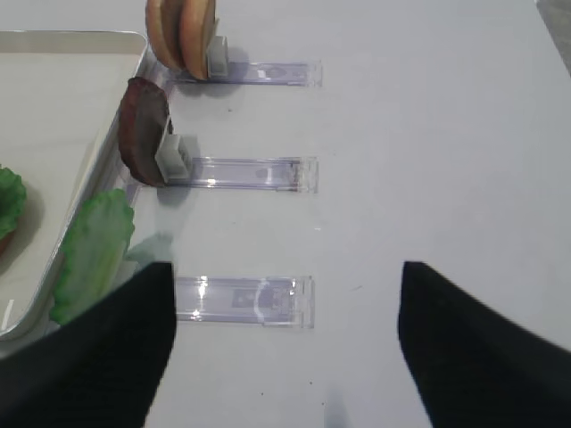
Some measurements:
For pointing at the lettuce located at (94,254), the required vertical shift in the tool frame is down.
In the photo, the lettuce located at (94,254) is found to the left of the gripper.
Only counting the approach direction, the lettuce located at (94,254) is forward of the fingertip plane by 13.7 centimetres.
